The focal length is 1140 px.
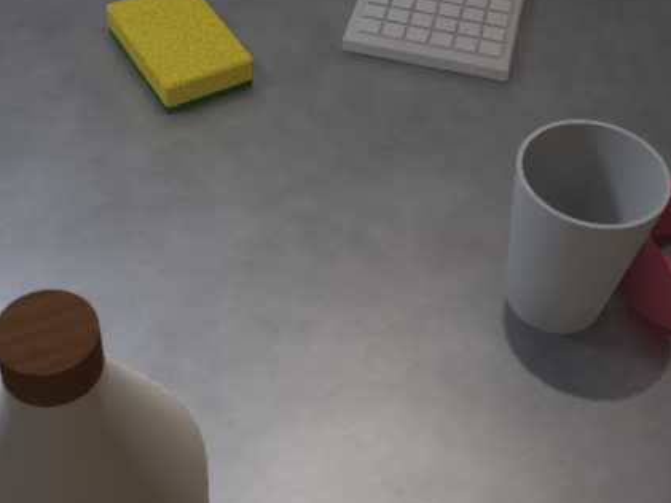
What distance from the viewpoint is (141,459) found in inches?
13.65

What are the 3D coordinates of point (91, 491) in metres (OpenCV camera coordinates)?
(-0.072, 0.071, 0.337)

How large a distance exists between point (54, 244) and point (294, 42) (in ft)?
0.881

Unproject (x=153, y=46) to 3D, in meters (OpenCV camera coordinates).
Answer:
(-0.135, -0.153, 0.837)

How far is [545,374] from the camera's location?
2.298 ft

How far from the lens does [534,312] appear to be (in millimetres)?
712

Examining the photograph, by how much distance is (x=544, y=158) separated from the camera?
693mm

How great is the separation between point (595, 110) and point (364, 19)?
19.1 cm

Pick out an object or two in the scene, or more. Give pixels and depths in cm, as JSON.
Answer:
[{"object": "cup", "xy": [585, 187], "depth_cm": 71.3}, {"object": "sponge", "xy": [179, 46], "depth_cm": 83.9}]

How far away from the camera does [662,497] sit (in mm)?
651

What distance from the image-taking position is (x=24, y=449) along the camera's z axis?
33.0 centimetres

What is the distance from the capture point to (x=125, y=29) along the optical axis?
850 mm

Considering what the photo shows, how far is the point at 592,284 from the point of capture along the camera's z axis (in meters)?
0.675
